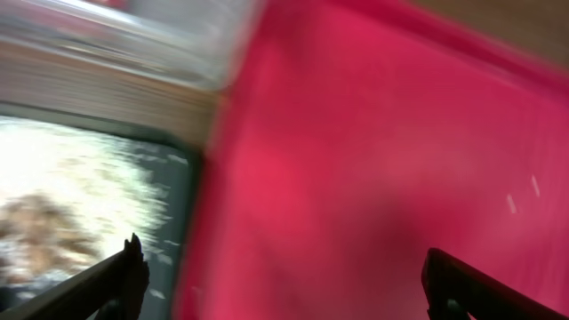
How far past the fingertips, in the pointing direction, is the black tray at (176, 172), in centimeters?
11.0cm

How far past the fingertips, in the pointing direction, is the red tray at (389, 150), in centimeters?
15.0cm

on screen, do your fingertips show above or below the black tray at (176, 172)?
below

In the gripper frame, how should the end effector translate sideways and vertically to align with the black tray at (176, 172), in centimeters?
7.7cm left and 2.5cm down

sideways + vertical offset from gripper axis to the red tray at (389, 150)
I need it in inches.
3.5in right and 1.1in down

